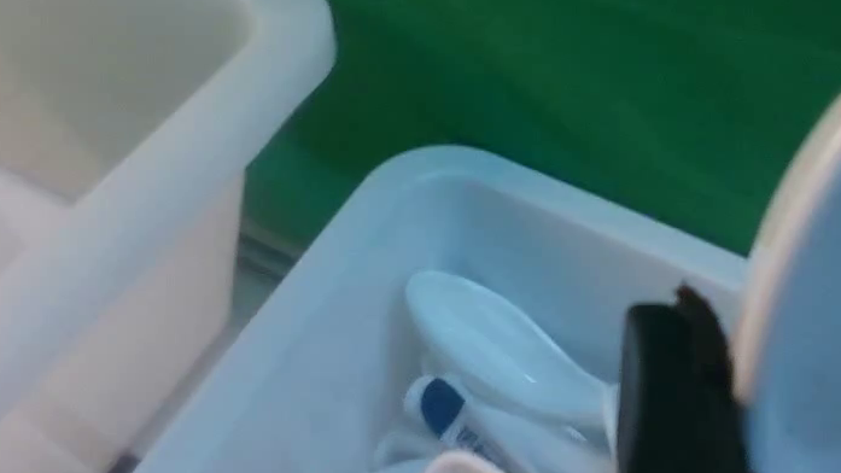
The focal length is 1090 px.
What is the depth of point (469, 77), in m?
0.349
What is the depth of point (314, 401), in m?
0.311
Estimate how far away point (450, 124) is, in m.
0.363
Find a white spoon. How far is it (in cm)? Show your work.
Position in the image: (485, 338)
Edges: (410, 278), (591, 429)
Size in pixels = √((591 − 410)² + (429 − 278)²) = 236 px
Physical size ≈ 7.1 cm
Depth = focal length × physical size ÷ size in pixels = 1090 × 7.1 ÷ 236 = 32.8 cm
